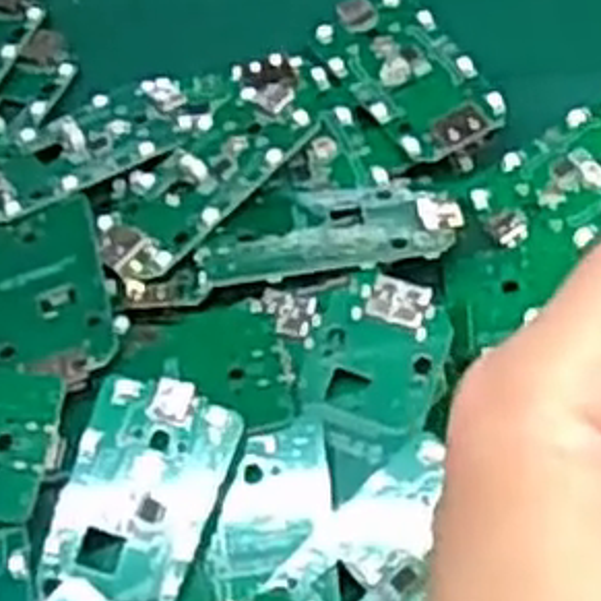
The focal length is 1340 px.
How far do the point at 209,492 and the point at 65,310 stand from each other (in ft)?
0.19

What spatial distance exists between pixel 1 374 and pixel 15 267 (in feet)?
0.12

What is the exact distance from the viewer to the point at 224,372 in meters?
0.30

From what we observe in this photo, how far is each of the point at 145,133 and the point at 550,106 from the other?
107 mm

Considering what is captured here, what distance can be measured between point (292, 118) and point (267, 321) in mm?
58

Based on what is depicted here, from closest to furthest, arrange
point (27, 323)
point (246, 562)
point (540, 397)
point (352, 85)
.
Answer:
point (540, 397)
point (246, 562)
point (27, 323)
point (352, 85)

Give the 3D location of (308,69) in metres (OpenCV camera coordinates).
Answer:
(0.002, -0.063, 0.362)

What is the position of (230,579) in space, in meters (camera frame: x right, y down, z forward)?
(-0.014, 0.057, 0.281)

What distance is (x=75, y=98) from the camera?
0.37m

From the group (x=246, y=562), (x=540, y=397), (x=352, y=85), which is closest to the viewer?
(x=540, y=397)

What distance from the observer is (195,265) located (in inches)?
12.61

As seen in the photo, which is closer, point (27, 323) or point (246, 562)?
point (246, 562)

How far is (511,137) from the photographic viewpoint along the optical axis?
1.146 feet

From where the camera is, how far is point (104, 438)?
28.9 cm

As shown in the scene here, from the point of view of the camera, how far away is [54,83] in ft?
1.22

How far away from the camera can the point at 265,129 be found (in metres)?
0.34

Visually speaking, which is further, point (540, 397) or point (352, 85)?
point (352, 85)

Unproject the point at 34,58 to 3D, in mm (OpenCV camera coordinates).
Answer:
(-76, -69, 378)

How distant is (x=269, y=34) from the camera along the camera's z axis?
1.223 ft

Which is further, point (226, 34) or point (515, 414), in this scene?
point (226, 34)

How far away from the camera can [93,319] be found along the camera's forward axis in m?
0.31

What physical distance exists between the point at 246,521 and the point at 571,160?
13.1 centimetres
